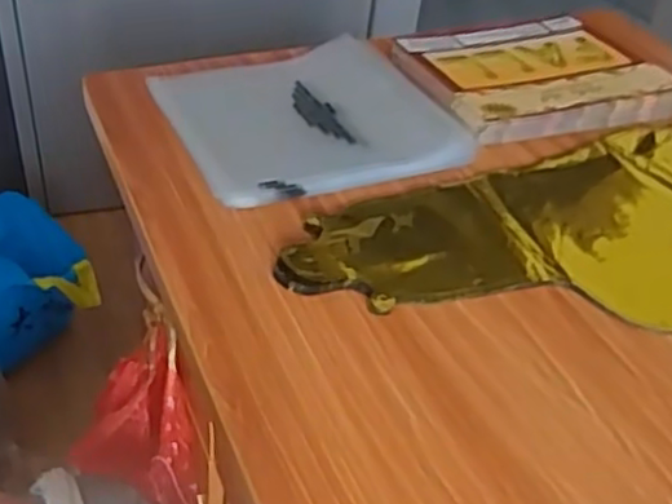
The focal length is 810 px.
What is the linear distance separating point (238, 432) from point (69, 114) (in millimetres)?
1630

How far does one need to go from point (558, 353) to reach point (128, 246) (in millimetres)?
1570

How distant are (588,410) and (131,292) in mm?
1611

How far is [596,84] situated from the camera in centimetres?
74.9

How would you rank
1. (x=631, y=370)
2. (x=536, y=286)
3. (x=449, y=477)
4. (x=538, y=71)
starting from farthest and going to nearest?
(x=538, y=71)
(x=536, y=286)
(x=631, y=370)
(x=449, y=477)

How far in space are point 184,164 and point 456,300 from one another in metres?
0.239

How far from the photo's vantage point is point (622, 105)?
73.5 centimetres

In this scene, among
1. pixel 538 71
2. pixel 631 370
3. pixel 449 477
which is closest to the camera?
pixel 449 477

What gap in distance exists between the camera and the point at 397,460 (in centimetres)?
41.7

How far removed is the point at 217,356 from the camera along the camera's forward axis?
0.468 metres

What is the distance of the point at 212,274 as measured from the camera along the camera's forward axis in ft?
1.726

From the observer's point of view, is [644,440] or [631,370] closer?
[644,440]

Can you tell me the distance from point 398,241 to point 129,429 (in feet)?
0.948

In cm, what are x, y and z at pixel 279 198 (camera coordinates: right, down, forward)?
(-4.3, -3.6, 60.6)

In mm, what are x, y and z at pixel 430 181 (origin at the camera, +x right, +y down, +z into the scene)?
(67, -48, 645)

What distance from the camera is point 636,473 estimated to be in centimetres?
42.9

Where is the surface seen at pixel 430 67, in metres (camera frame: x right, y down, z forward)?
(0.075, -0.152, 0.757)

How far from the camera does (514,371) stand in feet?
1.599

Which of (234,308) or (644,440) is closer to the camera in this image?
(644,440)

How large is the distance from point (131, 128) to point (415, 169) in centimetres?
23.9

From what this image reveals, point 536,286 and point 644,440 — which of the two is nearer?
point 644,440

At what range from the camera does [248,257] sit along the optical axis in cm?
54.3

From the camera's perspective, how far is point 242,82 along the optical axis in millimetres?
753
